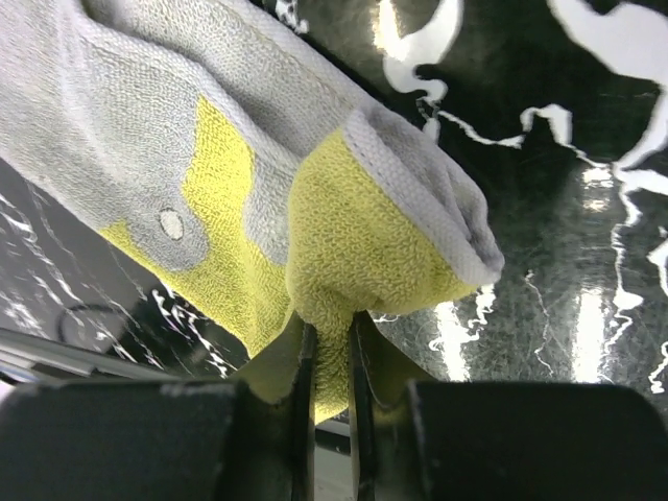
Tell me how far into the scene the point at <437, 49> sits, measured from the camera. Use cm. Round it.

10 cm

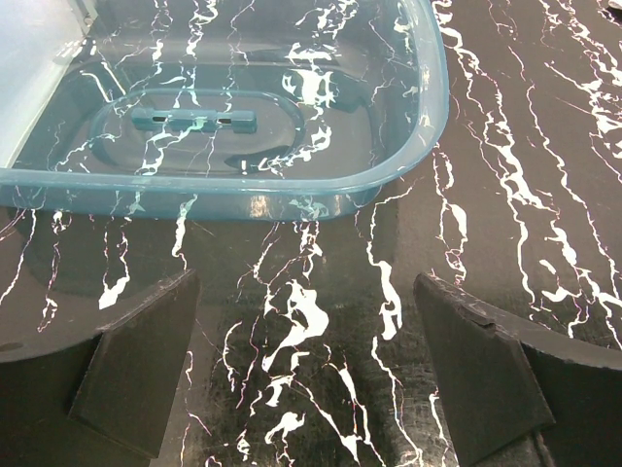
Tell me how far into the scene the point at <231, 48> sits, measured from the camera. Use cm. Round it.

37 cm

